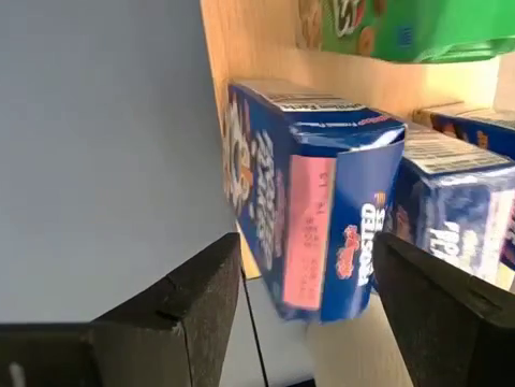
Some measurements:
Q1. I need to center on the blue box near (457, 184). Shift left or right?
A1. Right.

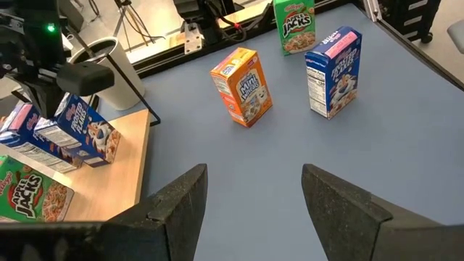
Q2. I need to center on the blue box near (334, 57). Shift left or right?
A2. Right.

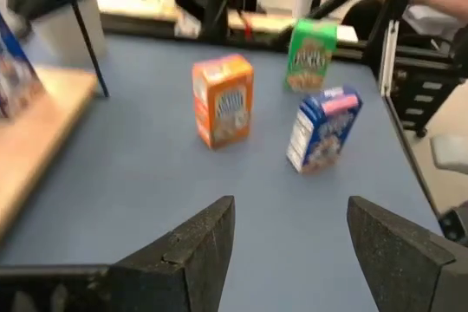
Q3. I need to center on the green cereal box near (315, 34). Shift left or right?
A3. Right.

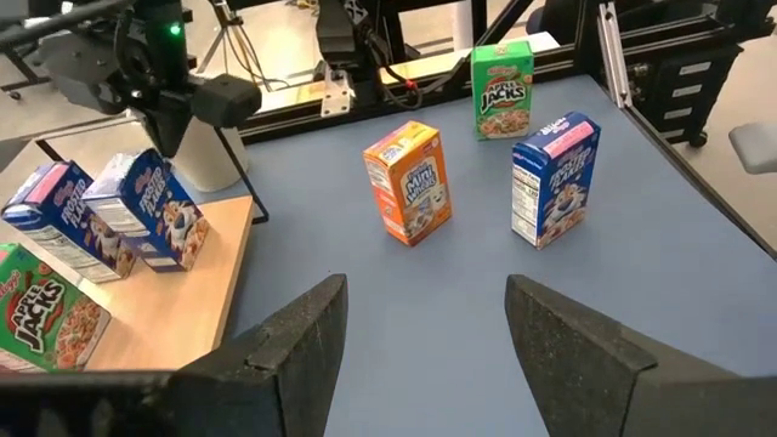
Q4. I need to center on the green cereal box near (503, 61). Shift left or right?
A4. Right.

